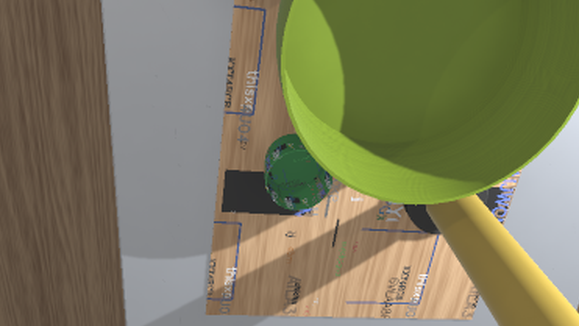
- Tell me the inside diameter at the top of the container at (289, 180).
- Roughly 6.2cm
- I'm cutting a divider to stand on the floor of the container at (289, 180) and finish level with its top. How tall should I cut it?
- Roughly 4.0cm
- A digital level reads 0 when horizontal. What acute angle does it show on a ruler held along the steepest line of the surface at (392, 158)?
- Roughly 84 degrees
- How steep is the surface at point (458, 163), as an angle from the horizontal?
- Roughly 86 degrees
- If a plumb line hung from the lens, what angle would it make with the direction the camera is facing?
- Roughly 27 degrees
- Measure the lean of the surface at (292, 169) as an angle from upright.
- Roughly 90 degrees
